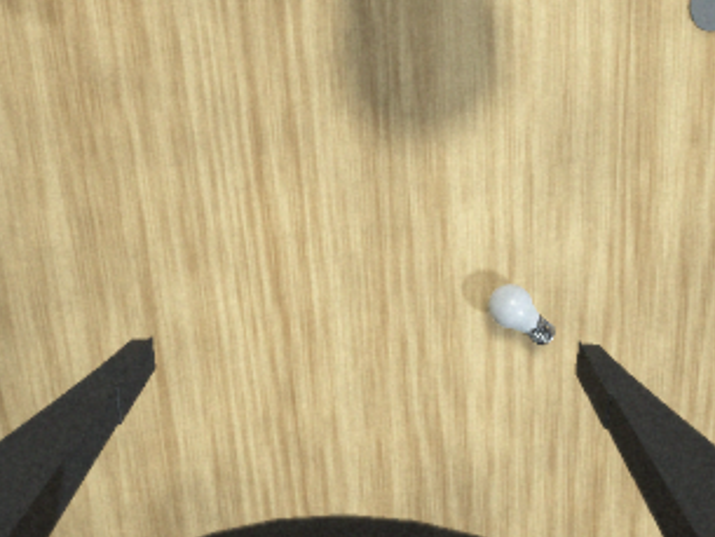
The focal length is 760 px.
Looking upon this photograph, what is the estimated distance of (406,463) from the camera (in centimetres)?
38.0

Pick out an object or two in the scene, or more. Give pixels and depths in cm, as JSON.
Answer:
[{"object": "bulb", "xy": [519, 313], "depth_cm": 34.4}, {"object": "coin", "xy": [713, 3], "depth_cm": 33.6}]

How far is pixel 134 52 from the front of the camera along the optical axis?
31.0 centimetres

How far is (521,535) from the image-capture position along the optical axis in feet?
1.322

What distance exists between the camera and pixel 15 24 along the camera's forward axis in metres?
0.301

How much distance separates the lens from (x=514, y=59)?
332mm

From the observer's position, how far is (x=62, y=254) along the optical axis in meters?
0.328

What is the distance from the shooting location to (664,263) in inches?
14.60

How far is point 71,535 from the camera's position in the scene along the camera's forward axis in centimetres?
36.5

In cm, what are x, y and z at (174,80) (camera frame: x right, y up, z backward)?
(-7.5, 7.7, -31.5)
